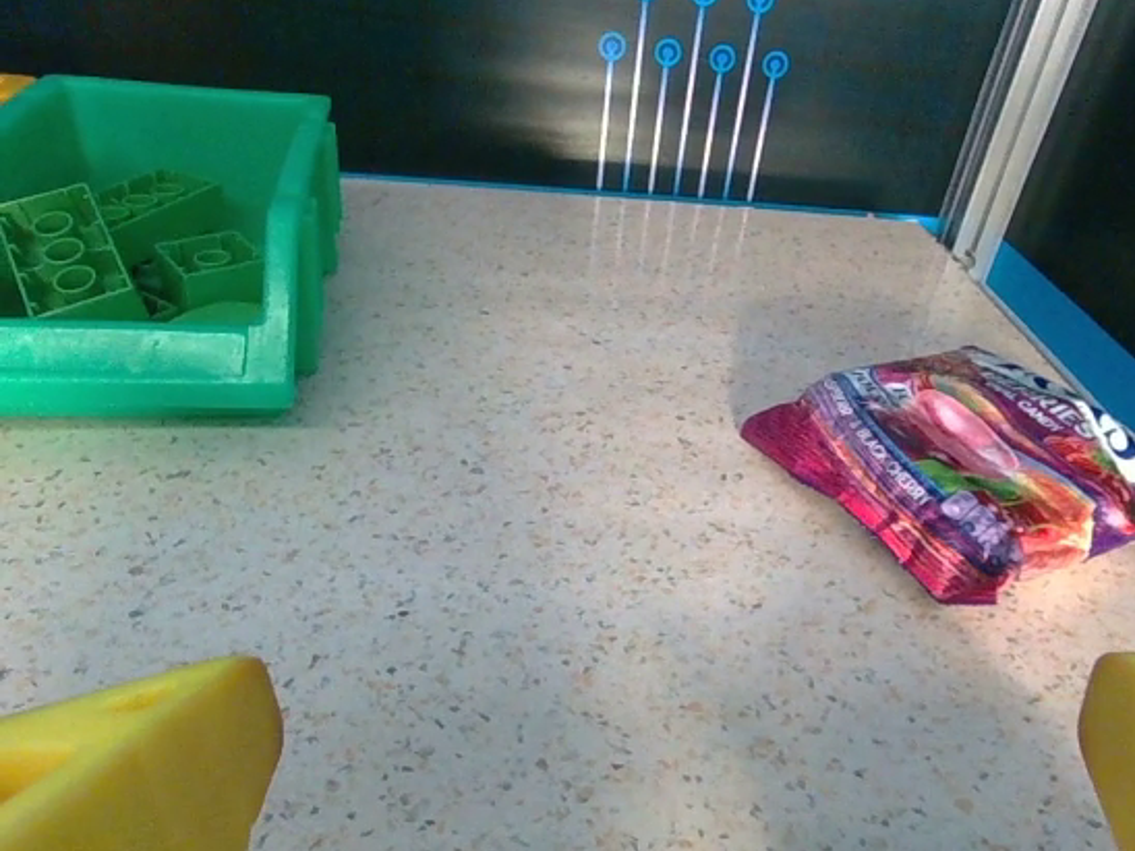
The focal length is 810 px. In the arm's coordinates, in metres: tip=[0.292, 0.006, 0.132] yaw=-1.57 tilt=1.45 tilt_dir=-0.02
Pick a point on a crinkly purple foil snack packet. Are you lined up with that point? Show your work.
Crinkly purple foil snack packet: at (974, 464)
Where the gripper would land if lowered vertically: below the image
Error right in the image ≈ 0.122 m
Error up in the image ≈ 0.173 m
Image right, in the arm's axes = (cos(yaw), sin(yaw)) = (cos(-1.57), sin(-1.57)) = (0.001, -1.000)
Image up, in the arm's axes = (-sin(yaw), cos(yaw)) = (1.000, 0.001)
Move = error right × image right + error up × image up = 0.122 × (0.001, -1.000) + 0.173 × (1.000, 0.001) = (0.173, -0.122) m
New position = tip + move = (0.292, 0.006) + (0.173, -0.122) = (0.465, -0.116) m
Distance to move = √(0.173² + (-0.122)²) = 0.212 m
Lined up (within 0.02 m)? 0.212 ≥ 0.02, so no
